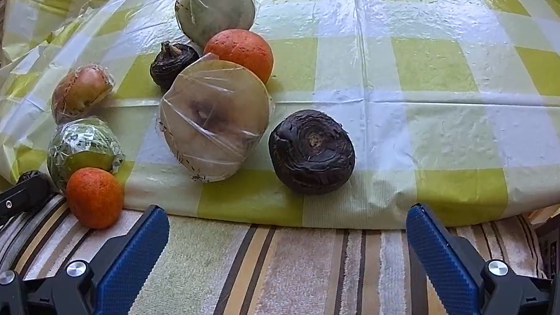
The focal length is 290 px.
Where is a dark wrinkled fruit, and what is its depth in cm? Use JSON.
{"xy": [311, 151], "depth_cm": 13.4}
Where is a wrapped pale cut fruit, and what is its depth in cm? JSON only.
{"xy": [216, 123], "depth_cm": 14.4}
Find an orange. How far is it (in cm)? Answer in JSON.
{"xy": [95, 198], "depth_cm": 13.2}
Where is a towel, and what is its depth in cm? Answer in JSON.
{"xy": [287, 309], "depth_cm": 10.0}
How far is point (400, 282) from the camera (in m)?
0.108
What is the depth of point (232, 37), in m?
0.165
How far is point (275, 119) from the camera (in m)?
0.175
